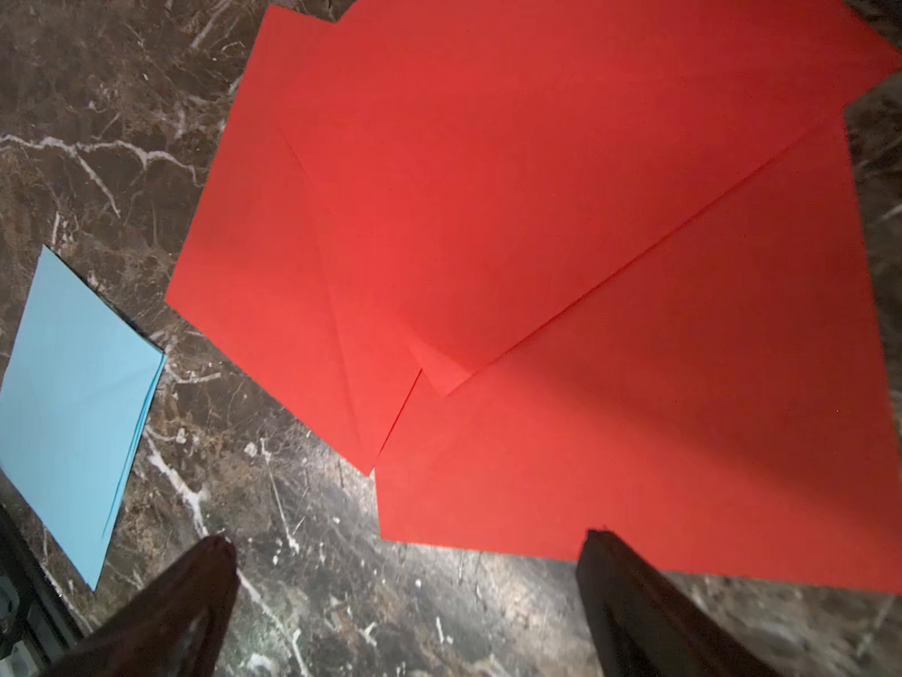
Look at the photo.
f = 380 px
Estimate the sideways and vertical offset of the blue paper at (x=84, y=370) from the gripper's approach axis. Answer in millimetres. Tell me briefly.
The gripper should go 259mm left and 69mm down.

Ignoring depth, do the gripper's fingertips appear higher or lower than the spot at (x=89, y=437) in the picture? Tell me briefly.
In the picture, the gripper's fingertips appear lower than the spot at (x=89, y=437).

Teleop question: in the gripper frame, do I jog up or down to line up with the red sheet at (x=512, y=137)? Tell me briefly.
It's up in the gripper's frame.

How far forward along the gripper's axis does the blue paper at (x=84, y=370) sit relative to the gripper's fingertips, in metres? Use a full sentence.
For the fingertips to be even with the blue paper at (x=84, y=370), the arm must advance 0.19m.

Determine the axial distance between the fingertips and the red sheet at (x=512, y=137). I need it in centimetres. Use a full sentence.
Ignoring sideways offset, the red sheet at (x=512, y=137) is ahead of the fingertips along the gripper's axis by 13cm.

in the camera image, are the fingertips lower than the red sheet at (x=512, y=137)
Yes.

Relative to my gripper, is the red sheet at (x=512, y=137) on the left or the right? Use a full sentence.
With the gripper as reference, the red sheet at (x=512, y=137) sits to the right.

